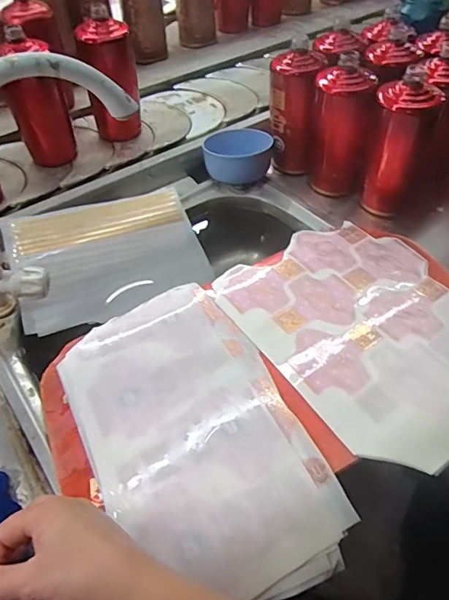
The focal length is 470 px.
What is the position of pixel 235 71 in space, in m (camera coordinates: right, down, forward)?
(0.022, -0.466, 0.932)

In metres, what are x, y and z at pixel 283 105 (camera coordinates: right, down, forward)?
(0.087, -0.287, 0.673)

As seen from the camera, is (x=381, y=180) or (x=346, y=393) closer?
(x=346, y=393)

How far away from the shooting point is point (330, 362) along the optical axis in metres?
0.51

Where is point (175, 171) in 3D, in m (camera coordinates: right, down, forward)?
(-0.079, -0.207, 0.740)

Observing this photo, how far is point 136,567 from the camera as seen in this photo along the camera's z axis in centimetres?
30.0

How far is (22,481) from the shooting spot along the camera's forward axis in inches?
17.28

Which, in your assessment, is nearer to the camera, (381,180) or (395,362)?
(395,362)

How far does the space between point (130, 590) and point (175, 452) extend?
0.15 m

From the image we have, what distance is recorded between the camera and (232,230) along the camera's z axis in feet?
2.62

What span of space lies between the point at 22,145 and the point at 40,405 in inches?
17.66

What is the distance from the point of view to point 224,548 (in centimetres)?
38.9

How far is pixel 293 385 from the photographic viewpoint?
1.619ft

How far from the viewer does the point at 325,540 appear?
40.3 centimetres

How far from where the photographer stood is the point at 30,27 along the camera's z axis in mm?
685

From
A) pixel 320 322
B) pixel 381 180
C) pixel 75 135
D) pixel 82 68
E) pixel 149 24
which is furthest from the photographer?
pixel 149 24

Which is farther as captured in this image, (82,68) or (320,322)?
(320,322)

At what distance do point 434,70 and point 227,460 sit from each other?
0.55 meters

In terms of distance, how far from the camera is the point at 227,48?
0.98 m

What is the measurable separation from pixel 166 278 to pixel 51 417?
10.54 inches

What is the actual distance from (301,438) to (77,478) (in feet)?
0.69

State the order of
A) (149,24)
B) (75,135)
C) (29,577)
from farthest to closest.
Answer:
(149,24) → (75,135) → (29,577)

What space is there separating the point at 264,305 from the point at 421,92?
0.32 m
